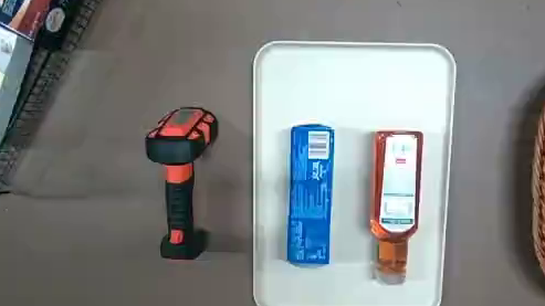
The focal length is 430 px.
Input: Which of the object seen at (396, 200) and the white tray seen at (352, 295) is at the greater distance from the camera? Reply in plain English.
Output: Comparing the object seen at (396, 200) with the white tray seen at (352, 295), the object at greater depth is the white tray.
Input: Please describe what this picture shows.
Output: The picture shows an overhead view of a red and black handheld scanner beside a white tray holding a blue package and a bottle of amber liquid, with parts of baskets visible at the edges.
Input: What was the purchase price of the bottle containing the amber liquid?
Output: The purchase price of the bottle cannot be determined from the photo.
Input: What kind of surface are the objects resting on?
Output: A plain greyish-brown surface
